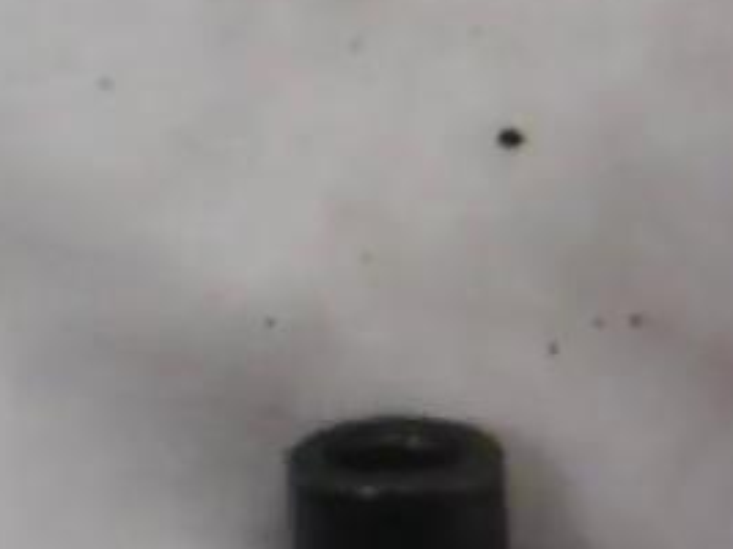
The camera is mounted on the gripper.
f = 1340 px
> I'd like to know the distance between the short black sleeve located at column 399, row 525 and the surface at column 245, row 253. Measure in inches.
1.1 inches
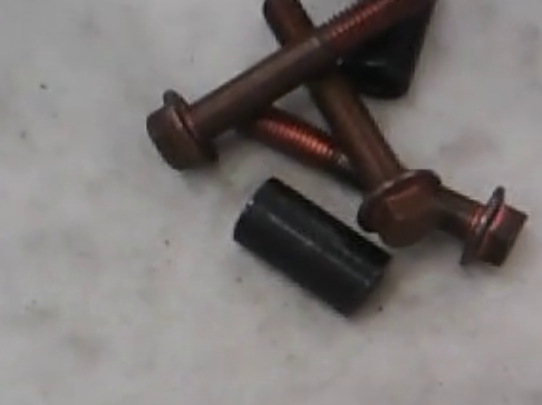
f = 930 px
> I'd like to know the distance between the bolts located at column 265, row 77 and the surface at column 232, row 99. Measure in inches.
0.4 inches
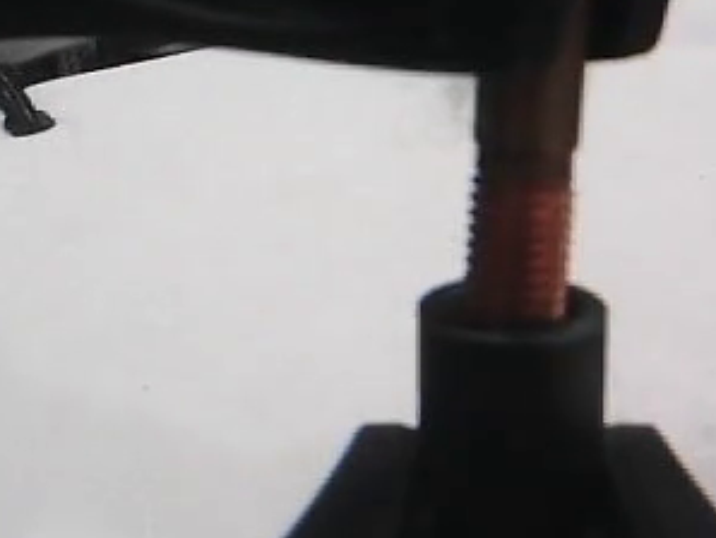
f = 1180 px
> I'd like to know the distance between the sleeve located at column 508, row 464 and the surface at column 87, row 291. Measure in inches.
16.1 inches
